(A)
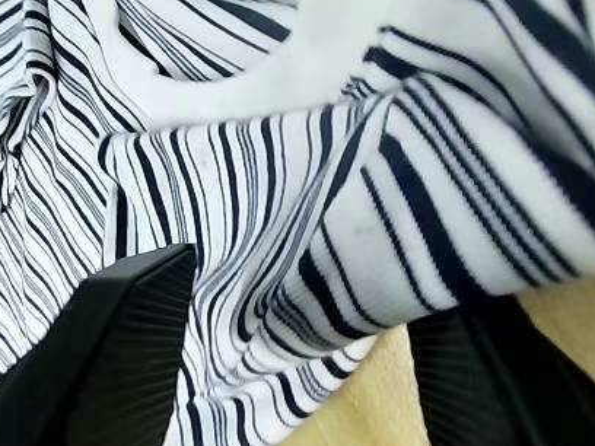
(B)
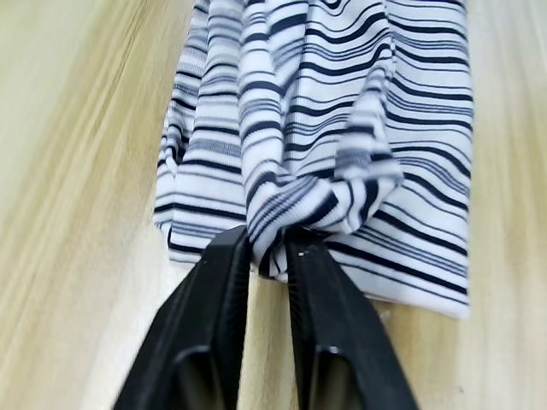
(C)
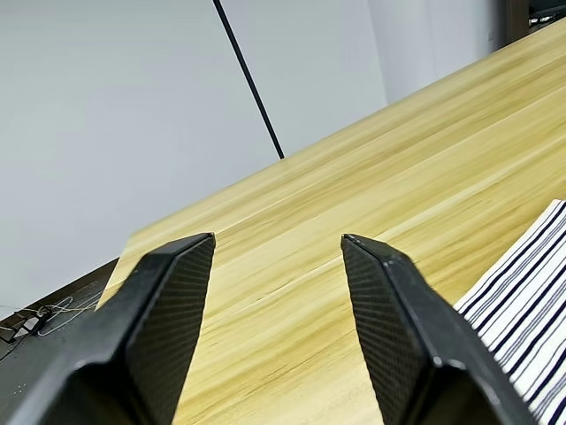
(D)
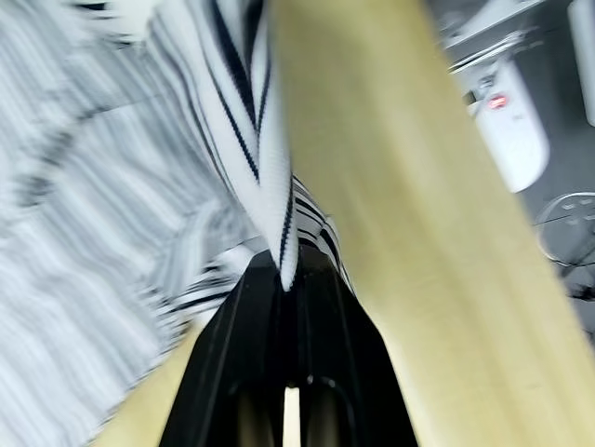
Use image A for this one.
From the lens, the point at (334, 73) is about 101 mm away.
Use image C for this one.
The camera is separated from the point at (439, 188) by 425 mm.
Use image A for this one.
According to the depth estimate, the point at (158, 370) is 77 mm from the camera.
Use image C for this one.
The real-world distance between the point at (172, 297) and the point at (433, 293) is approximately 62 mm.
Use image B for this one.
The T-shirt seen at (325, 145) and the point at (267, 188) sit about 39 mm from each other.
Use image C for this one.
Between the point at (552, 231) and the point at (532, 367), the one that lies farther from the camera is the point at (552, 231).
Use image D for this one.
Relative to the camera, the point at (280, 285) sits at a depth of 67 mm.
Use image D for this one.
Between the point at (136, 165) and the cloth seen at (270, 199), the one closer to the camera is the cloth seen at (270, 199).
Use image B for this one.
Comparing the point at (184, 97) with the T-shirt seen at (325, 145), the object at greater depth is the point at (184, 97).
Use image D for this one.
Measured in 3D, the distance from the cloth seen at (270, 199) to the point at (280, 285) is 22 mm.
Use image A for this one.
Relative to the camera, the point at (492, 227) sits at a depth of 66 mm.
